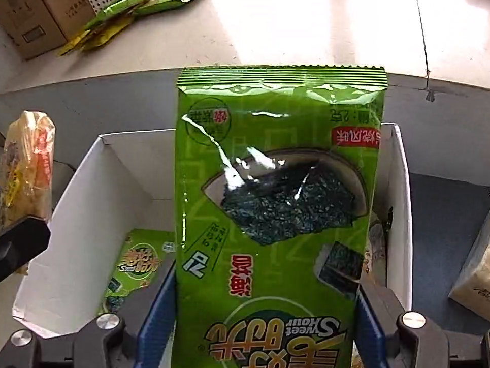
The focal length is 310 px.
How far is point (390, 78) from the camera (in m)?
0.239
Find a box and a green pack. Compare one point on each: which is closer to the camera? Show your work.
Box: at (121, 189), depth ~ 33.2 cm
Green pack: at (279, 148), depth ~ 9.7 cm
Depths: 9.7 < 33.2
Closer to the camera: green pack
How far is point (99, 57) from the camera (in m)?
0.421
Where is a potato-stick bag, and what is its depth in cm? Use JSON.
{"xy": [25, 182], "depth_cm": 11.2}
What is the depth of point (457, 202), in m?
0.284
